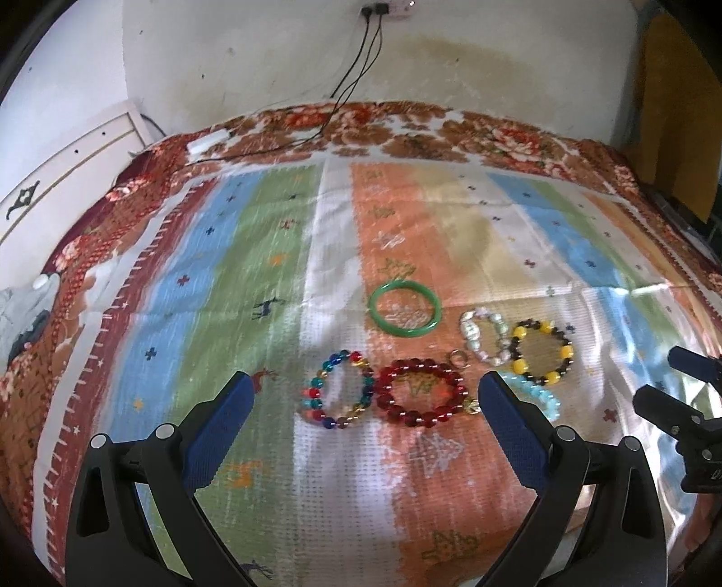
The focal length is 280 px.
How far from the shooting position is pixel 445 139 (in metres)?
0.688

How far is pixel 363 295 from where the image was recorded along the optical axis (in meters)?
0.296

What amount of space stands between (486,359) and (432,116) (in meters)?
0.813

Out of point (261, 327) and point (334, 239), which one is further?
point (334, 239)

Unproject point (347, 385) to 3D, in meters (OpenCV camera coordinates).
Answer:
(-0.016, 0.073, 0.223)

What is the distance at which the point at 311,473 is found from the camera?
168mm

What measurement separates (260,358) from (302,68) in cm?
91.6

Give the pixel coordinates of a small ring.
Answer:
(458, 358)

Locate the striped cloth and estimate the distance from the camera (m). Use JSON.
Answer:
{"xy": [253, 252], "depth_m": 0.342}

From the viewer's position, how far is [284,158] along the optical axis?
0.583 metres

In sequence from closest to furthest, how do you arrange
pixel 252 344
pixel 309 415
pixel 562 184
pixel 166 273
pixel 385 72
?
pixel 309 415 < pixel 252 344 < pixel 166 273 < pixel 562 184 < pixel 385 72

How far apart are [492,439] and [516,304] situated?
16.2 centimetres

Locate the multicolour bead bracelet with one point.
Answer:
(341, 390)

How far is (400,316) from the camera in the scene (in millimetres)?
280

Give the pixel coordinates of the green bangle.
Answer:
[404,308]

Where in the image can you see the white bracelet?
[485,337]

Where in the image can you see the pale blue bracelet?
[539,398]

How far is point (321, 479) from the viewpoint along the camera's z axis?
0.542ft

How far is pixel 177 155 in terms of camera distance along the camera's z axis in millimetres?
625

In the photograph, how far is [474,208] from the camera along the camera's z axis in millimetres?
436

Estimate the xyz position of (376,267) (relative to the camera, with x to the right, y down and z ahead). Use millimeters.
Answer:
(12, -37, 329)

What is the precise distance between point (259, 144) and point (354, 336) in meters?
0.669

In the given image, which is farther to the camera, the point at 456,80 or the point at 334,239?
the point at 456,80
